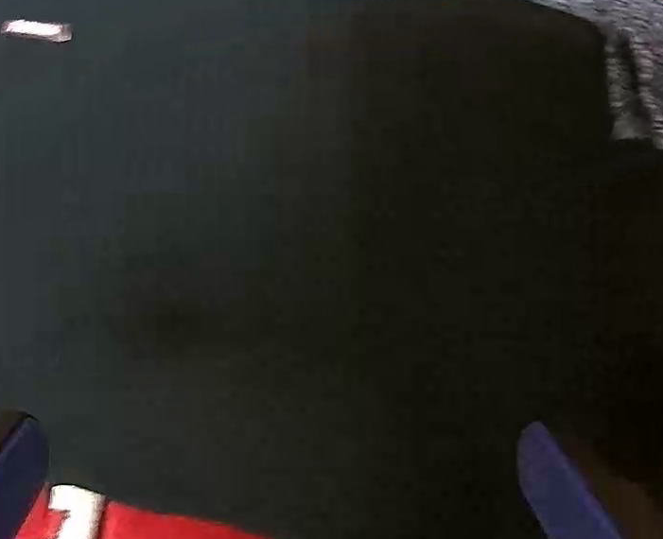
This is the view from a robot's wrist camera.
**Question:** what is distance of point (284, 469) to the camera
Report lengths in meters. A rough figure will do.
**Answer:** Maybe 0.16 meters.

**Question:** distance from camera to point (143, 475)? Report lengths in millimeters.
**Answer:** About 158 millimeters.

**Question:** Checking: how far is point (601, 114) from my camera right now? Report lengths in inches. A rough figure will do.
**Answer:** The camera is 7 inches from point (601, 114).

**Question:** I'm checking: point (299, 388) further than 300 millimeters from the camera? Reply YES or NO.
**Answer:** NO

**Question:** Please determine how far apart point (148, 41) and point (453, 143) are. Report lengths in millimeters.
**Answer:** ~101 millimeters

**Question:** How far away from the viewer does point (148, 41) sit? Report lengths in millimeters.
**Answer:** It's roughly 170 millimeters from the lens.

